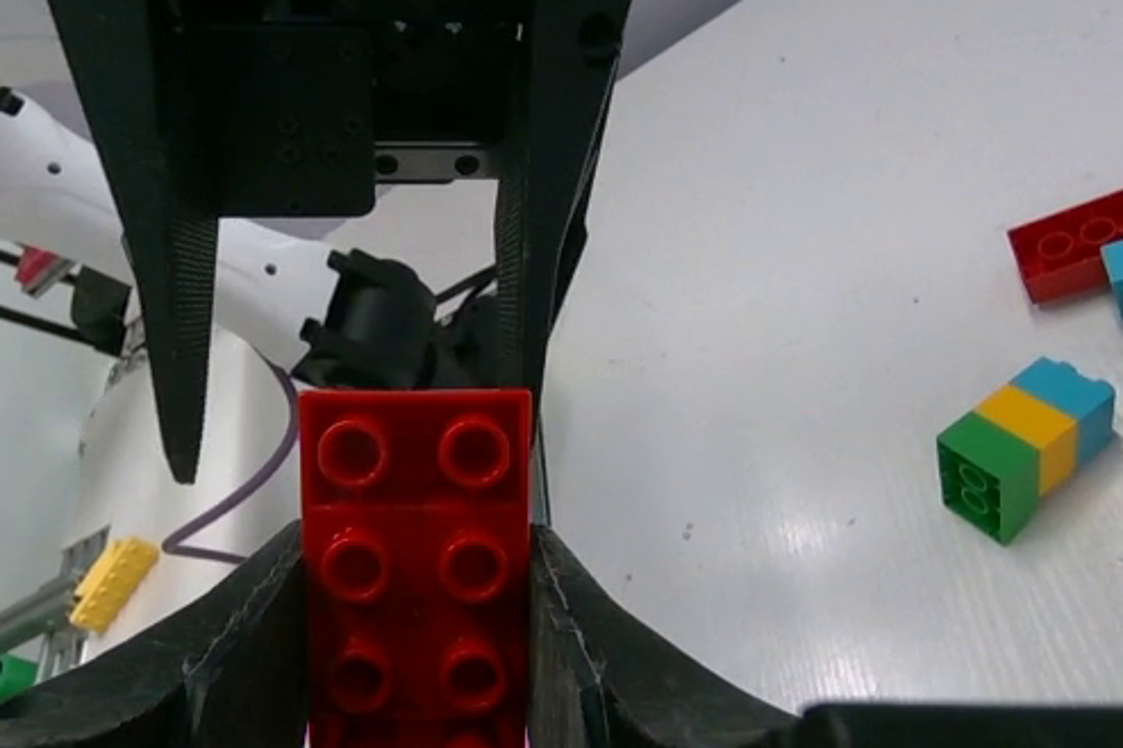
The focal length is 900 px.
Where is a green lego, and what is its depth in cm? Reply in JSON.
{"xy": [990, 467], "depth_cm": 34.0}
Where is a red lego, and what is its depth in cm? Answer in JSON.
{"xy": [414, 478], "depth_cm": 12.5}
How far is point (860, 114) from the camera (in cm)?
51.9
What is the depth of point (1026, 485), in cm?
34.5
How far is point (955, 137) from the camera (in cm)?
46.8
